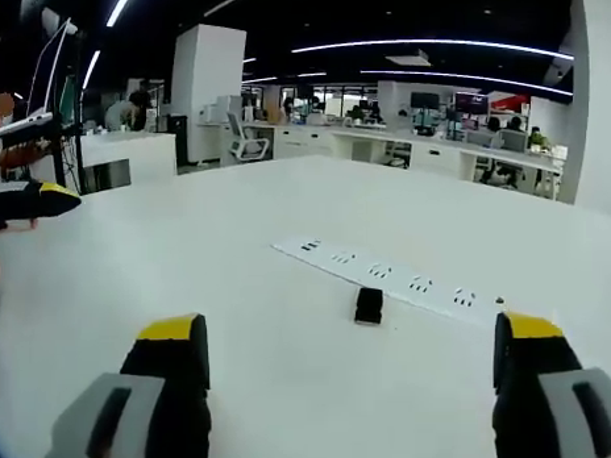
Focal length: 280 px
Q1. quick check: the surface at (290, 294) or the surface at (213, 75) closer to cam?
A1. The surface at (290, 294).

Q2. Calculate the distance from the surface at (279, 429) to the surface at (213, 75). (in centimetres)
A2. 519.6 cm.

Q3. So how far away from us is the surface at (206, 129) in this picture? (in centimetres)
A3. 443.3 cm.

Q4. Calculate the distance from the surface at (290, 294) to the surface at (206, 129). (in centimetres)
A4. 486.7 cm.

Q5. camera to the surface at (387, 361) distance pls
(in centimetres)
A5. 16.5 cm.

